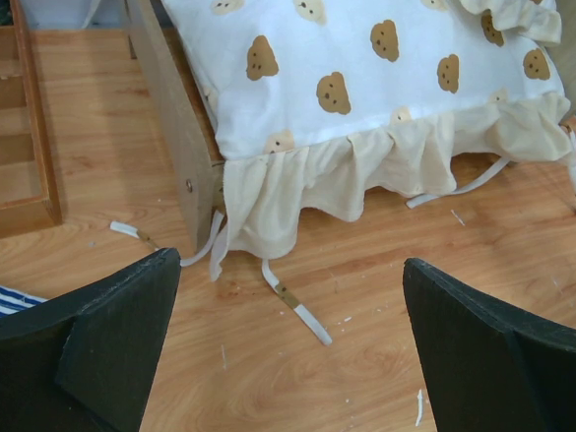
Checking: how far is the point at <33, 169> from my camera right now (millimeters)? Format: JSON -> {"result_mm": 412}
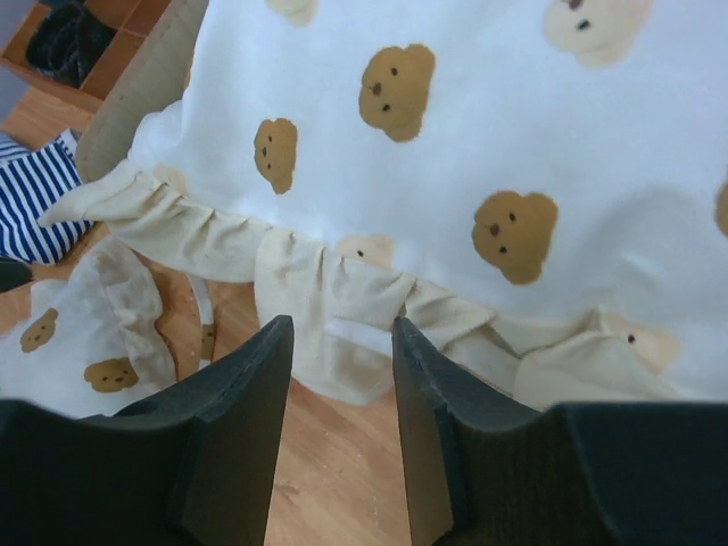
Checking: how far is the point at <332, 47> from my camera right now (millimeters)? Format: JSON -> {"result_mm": 207}
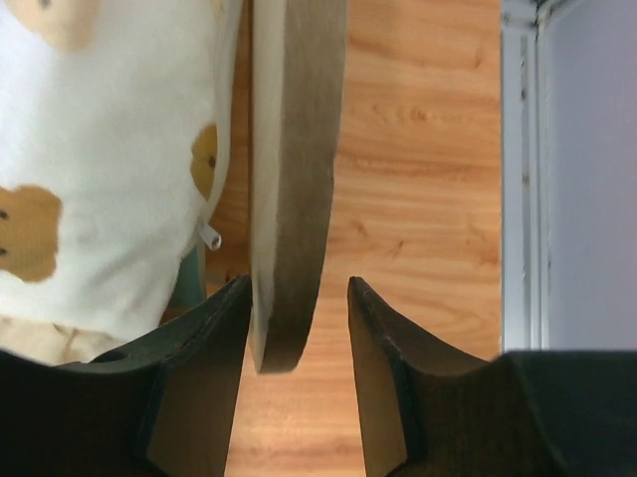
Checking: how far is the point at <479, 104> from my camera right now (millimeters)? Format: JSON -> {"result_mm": 376}
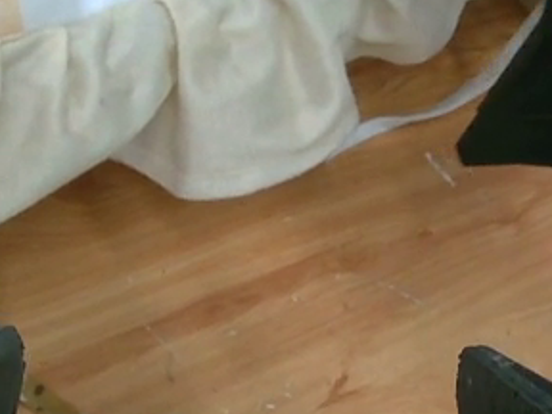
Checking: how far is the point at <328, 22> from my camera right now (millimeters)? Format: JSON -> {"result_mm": 316}
